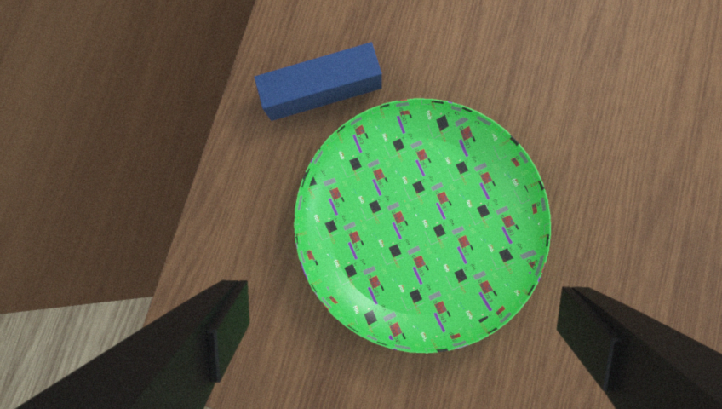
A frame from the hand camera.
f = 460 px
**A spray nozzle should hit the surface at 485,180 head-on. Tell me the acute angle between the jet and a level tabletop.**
around 90 degrees

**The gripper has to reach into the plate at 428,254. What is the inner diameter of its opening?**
around 263 millimetres

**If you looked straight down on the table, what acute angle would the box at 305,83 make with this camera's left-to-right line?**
around 16 degrees

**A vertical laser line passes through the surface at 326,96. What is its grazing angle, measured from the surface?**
around 0 degrees

